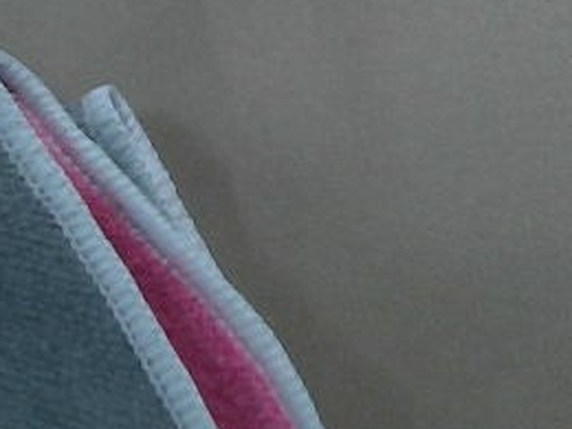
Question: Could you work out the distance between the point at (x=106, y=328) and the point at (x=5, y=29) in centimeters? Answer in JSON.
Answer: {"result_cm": 7.6}

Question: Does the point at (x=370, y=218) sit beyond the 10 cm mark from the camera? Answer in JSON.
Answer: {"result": true}

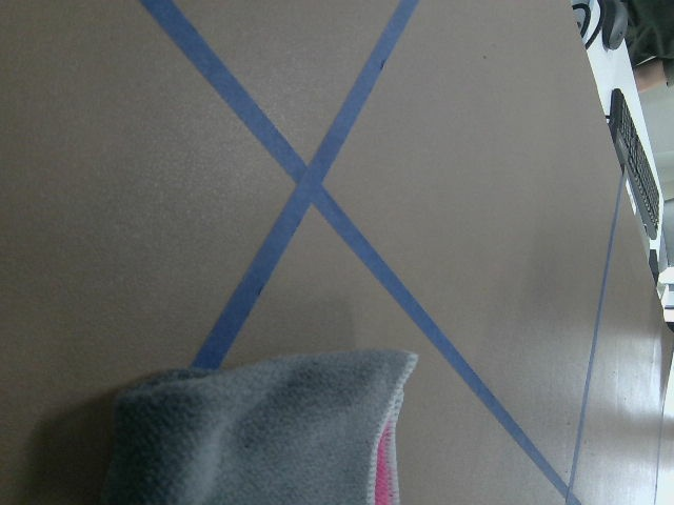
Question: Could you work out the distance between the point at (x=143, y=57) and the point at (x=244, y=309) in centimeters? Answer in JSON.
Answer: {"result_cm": 8.8}

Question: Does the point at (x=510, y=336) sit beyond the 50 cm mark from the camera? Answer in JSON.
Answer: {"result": false}

